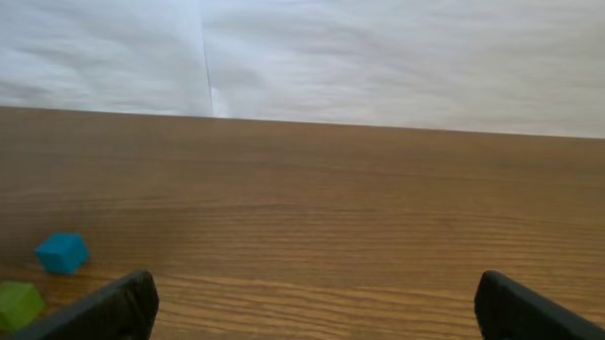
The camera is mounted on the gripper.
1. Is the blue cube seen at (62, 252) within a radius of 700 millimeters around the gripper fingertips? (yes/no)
yes
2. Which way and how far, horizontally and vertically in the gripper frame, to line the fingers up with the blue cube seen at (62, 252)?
237 millimeters to the left, then 125 millimeters down
